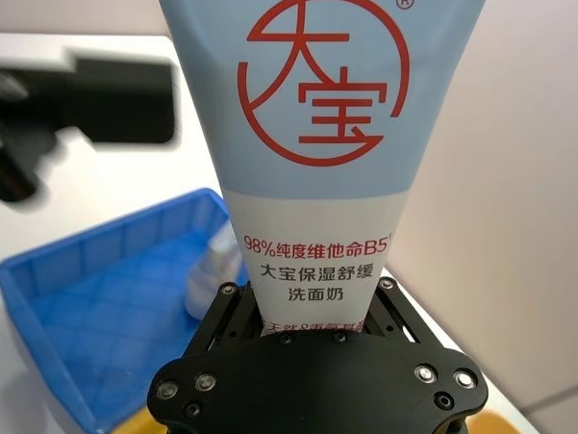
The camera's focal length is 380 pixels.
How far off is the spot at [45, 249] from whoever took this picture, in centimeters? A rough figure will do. 36
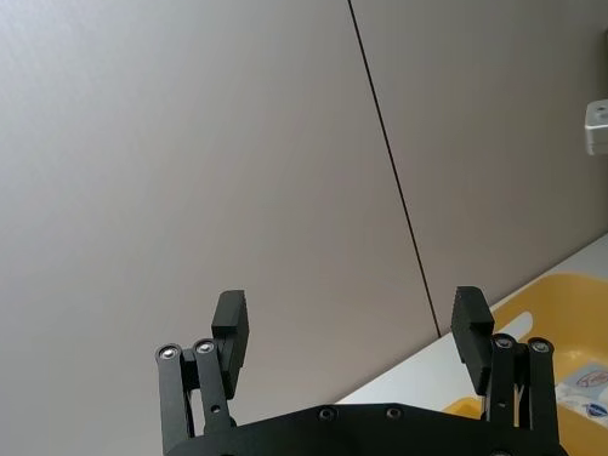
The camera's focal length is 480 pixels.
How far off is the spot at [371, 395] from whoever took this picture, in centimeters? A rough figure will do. 66
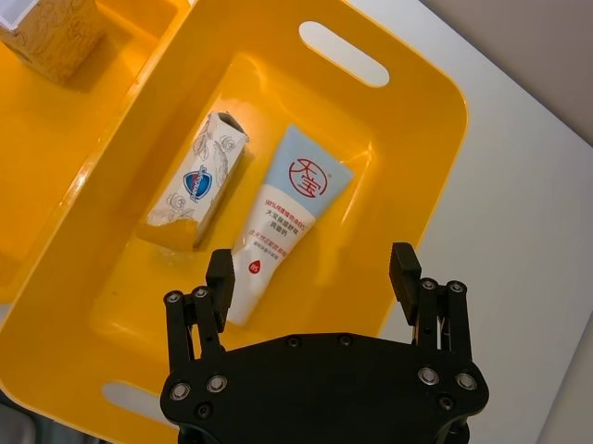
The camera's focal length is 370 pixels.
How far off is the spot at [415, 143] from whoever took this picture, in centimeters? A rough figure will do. 31
